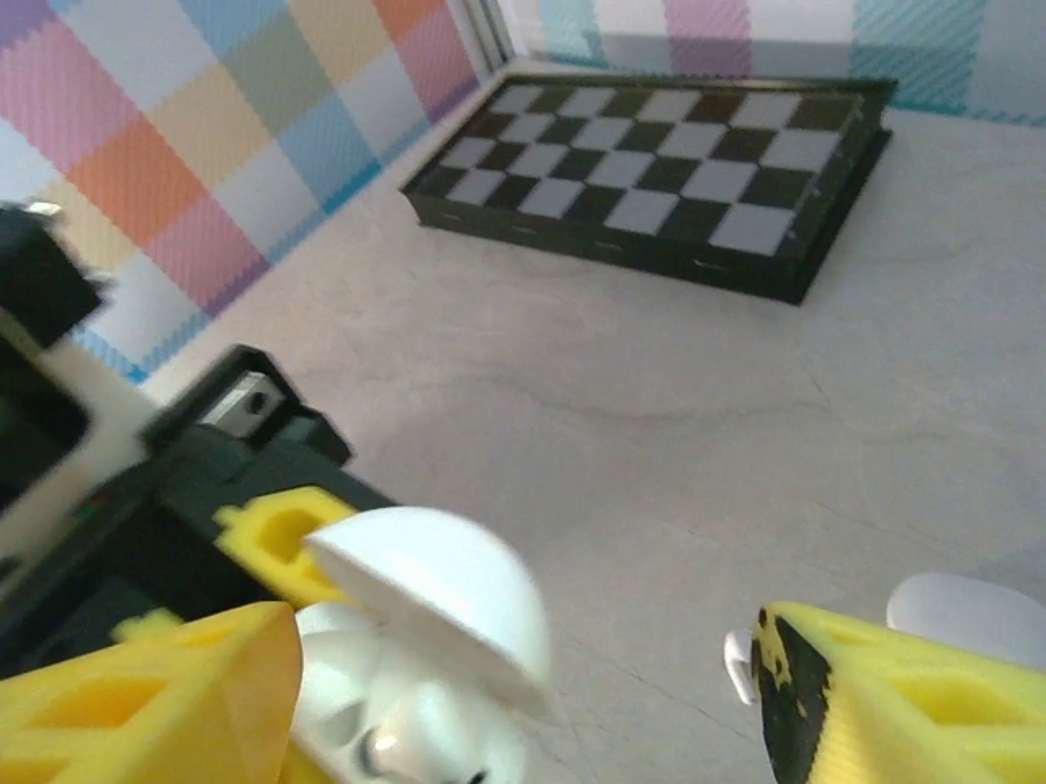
* **nearer to lens (the pale pebble-shaped case / the lid):** the lid
* **the lid end-to-end length:** 3.8 cm
